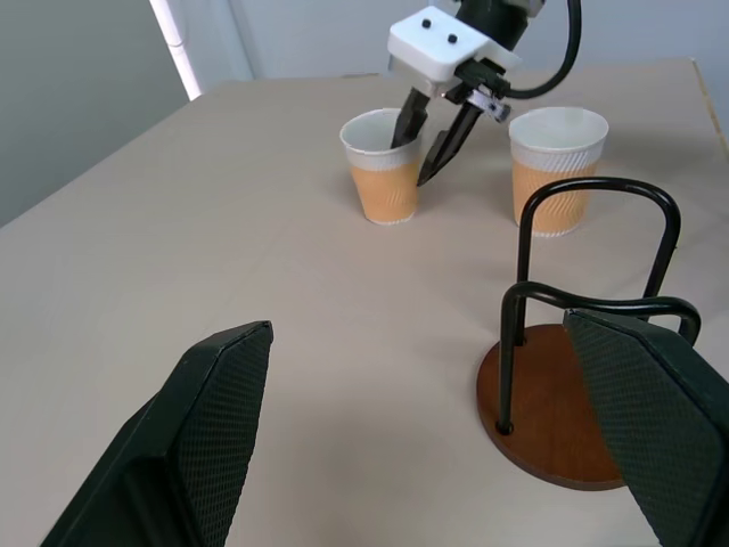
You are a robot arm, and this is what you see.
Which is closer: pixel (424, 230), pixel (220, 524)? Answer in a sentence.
Pixel (220, 524) is closer.
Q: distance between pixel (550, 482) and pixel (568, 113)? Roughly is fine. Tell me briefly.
Estimated: 11 inches.
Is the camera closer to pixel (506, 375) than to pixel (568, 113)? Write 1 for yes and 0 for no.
1
